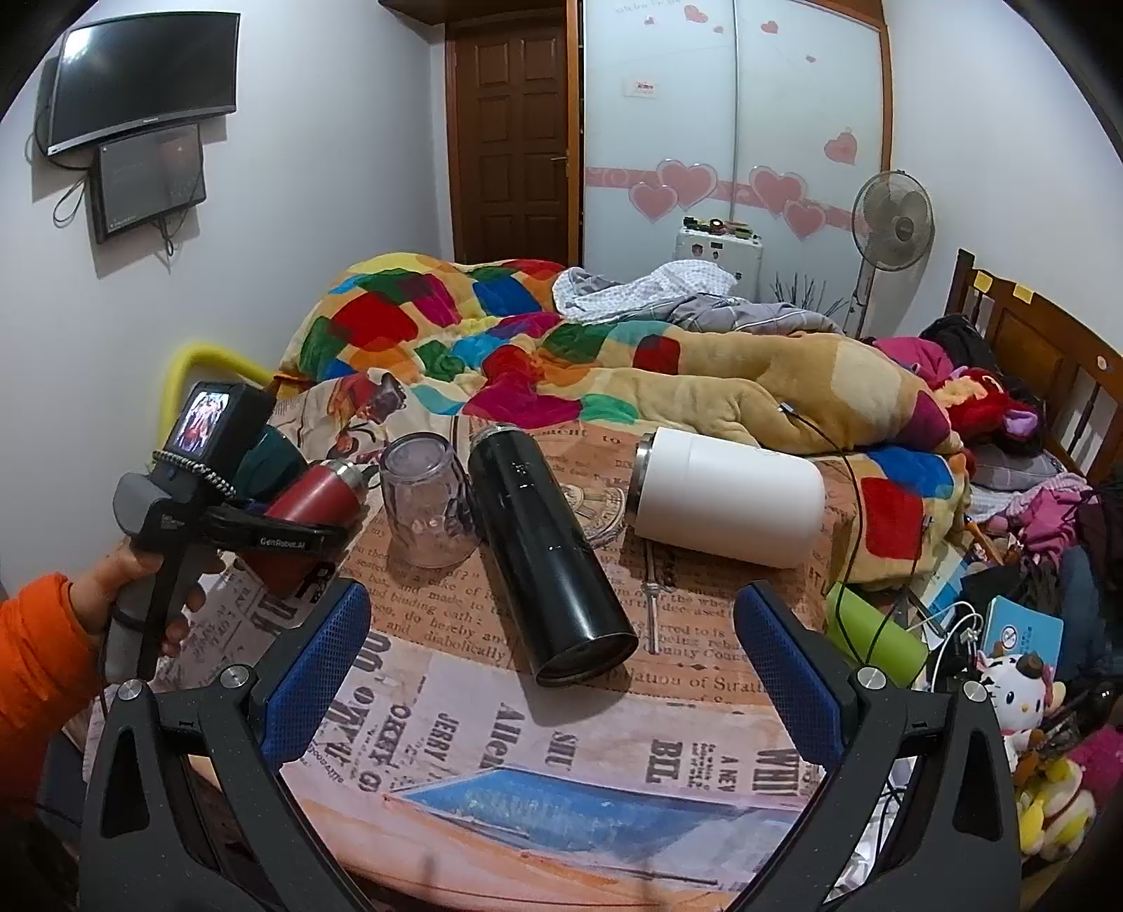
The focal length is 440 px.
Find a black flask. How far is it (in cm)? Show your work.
Position in the image: (551, 553)
Edges: (501, 574), (583, 533)
Apparent size = √((583 - 501)² + (574 - 533)²) = 92 px
Real size ≈ 5.7 cm
Depth = focal length · real size / apparent size = 440 · 5.7 / 92 = 27.3 cm
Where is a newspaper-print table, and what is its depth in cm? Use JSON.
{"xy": [563, 772], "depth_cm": 20.2}
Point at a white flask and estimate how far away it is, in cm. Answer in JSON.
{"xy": [729, 499], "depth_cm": 26.6}
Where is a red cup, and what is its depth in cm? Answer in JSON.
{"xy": [315, 490], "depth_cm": 31.5}
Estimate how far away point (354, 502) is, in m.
0.335
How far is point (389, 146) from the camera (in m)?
1.793
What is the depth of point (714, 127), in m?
1.419
